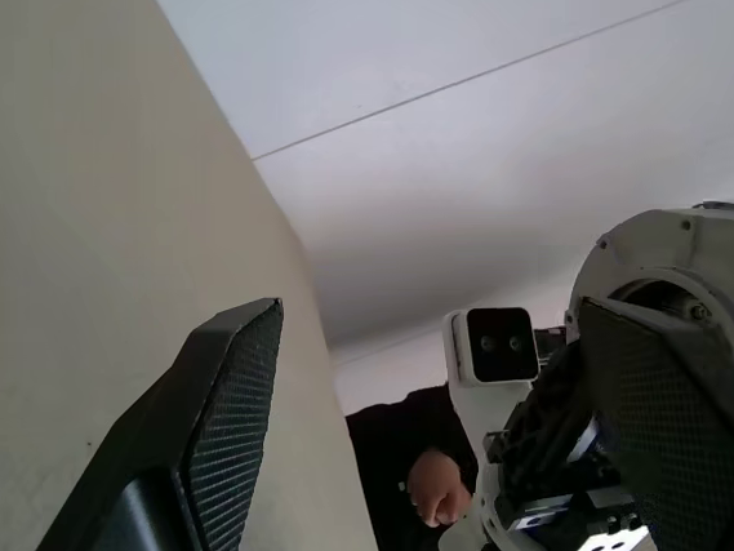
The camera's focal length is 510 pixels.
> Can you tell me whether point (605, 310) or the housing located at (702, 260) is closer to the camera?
Comparing point (605, 310) with the housing located at (702, 260), the nearer to the camera is point (605, 310).
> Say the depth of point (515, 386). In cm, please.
Point (515, 386) lies at roughly 24.9 cm from the camera.
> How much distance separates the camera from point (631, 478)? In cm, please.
Point (631, 478) appears at a camera distance of 8.3 cm.
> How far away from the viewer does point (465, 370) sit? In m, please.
Measured from the camera, point (465, 370) is 0.252 m away.
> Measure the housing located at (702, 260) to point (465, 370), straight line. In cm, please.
Straight-line distance, the housing located at (702, 260) to point (465, 370): 14.4 cm.
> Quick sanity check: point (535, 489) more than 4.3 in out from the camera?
yes
